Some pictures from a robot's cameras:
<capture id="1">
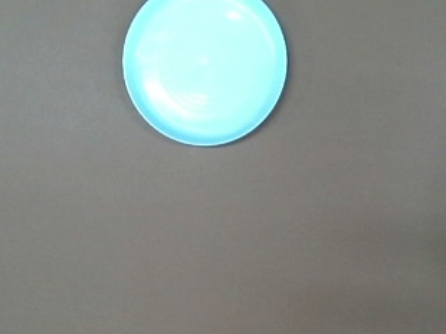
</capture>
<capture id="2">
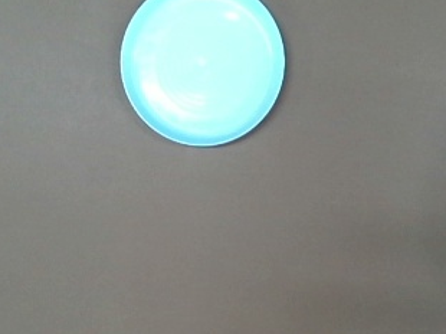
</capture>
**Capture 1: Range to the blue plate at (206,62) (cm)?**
65.2 cm.

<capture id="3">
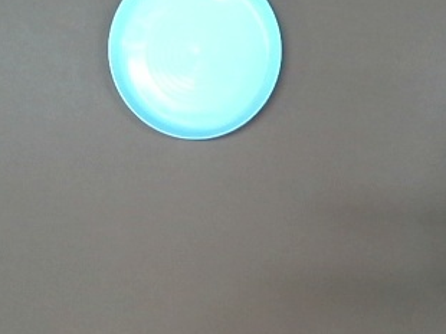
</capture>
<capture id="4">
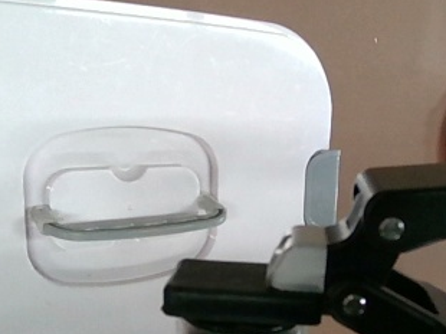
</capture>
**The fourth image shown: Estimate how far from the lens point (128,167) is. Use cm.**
34.6 cm.

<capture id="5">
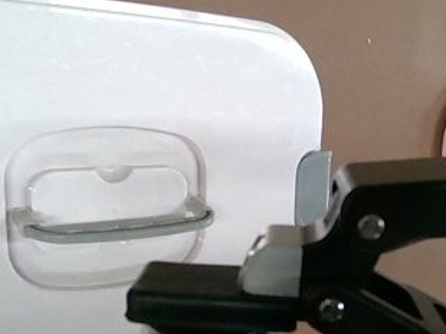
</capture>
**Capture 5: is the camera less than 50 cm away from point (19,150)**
Yes.

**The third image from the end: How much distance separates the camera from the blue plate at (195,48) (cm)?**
62.1 cm.

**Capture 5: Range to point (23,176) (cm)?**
31.1 cm.

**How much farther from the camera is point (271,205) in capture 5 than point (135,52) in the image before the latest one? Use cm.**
5.8 cm.

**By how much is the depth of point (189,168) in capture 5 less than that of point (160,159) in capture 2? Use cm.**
30.1 cm.

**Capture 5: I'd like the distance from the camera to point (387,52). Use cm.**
65.0 cm.

